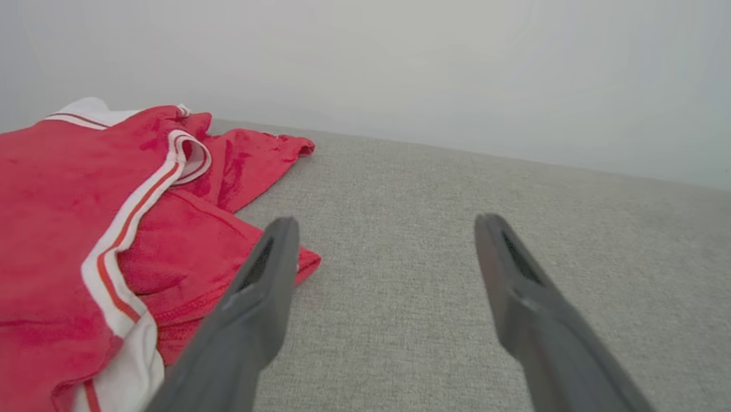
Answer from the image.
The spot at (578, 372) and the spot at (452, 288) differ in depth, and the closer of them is the spot at (578, 372).
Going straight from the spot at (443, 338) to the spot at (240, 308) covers 19.4 cm.
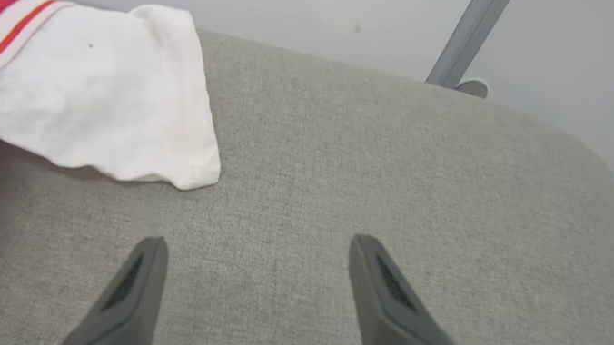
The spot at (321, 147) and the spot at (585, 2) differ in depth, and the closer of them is the spot at (321, 147).
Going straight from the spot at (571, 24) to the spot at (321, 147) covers 44.5 cm.
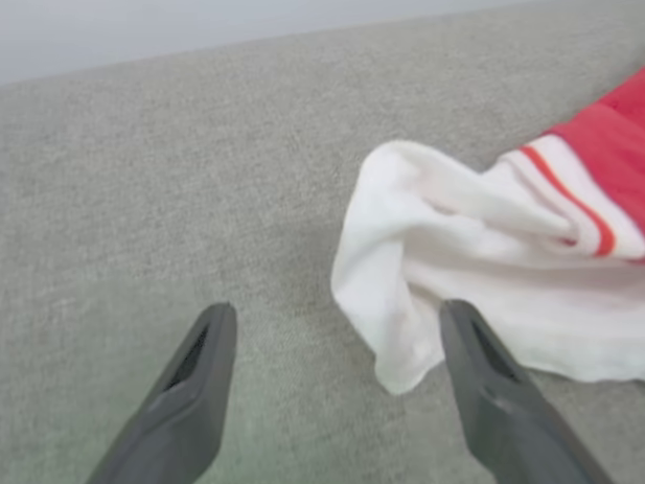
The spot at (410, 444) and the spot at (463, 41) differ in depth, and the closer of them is the spot at (410, 444).
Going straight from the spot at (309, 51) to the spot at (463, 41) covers 8.5 cm.
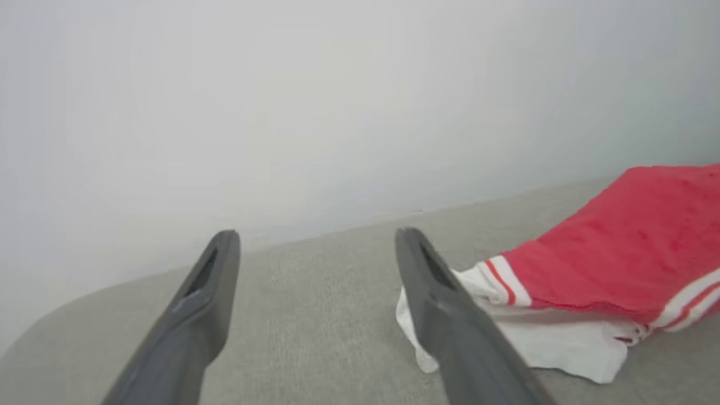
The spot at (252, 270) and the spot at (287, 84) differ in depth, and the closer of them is the spot at (252, 270).
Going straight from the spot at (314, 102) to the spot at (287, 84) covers 3.9 cm.
